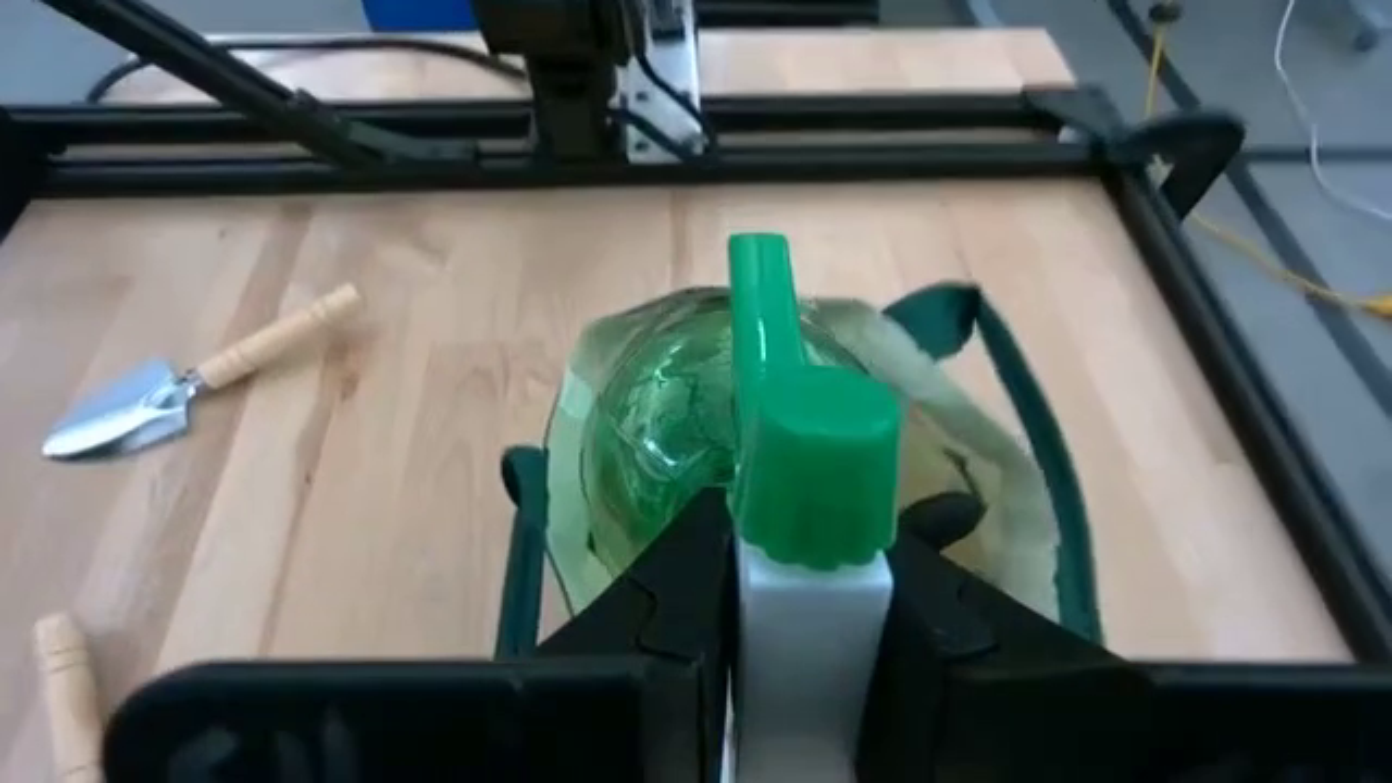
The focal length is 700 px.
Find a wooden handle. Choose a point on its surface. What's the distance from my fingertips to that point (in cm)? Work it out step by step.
Where the fingertips would meet: at (766, 515), depth ≈ 10.9 cm
Wooden handle: at (307, 322), depth ≈ 38.7 cm
Ahead = object depth - fingertip depth = 38.7 - 10.9 = 27.8 cm
Right of the fingertips ≈ -22.8 cm
Down from the fingertips ≈ -5.9 cm
Distance = √(ahead² + right² + down²) = √(27.8² + (-22.8)² + (-5.9)²) = 36.4 cm
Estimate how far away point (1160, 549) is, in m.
0.344
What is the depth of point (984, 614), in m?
0.065
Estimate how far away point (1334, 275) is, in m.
1.624
